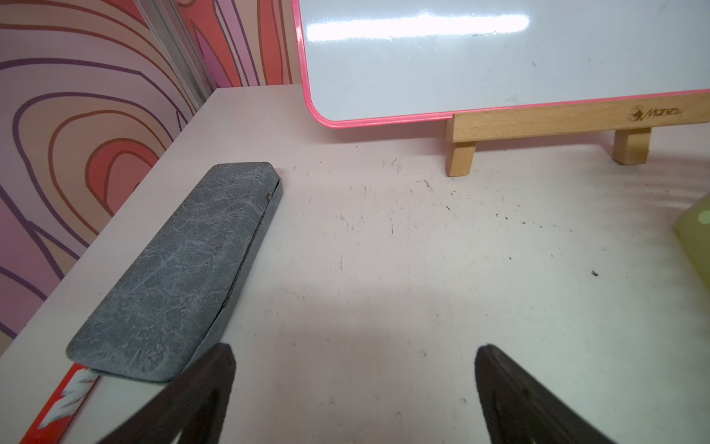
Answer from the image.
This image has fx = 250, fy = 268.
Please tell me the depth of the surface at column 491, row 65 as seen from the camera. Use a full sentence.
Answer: The surface at column 491, row 65 has a depth from the camera of 19.6 centimetres.
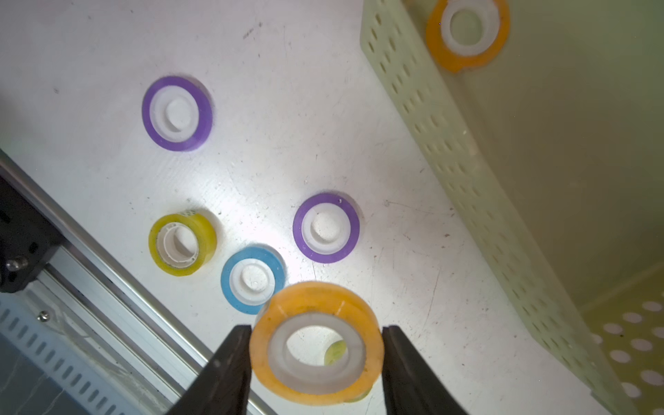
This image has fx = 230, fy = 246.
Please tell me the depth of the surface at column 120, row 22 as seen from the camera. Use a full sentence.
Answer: The surface at column 120, row 22 has a depth from the camera of 17.9 centimetres.
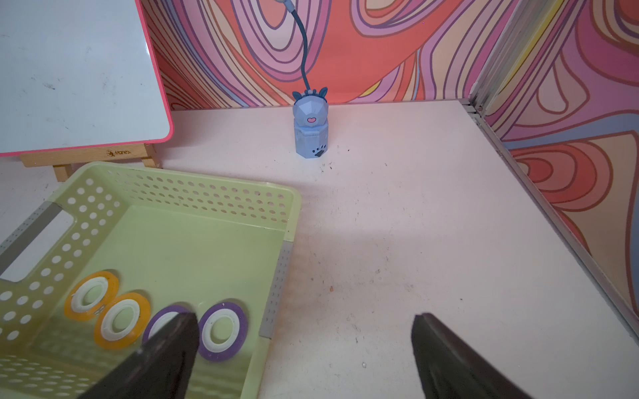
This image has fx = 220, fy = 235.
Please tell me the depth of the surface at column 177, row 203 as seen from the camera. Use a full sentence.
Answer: The surface at column 177, row 203 has a depth from the camera of 32.6 centimetres.
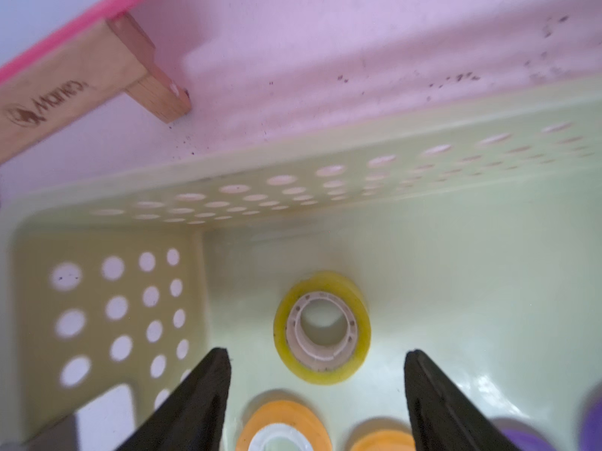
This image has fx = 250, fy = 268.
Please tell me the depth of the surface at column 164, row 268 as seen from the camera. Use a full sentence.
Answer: The surface at column 164, row 268 has a depth from the camera of 12.8 centimetres.
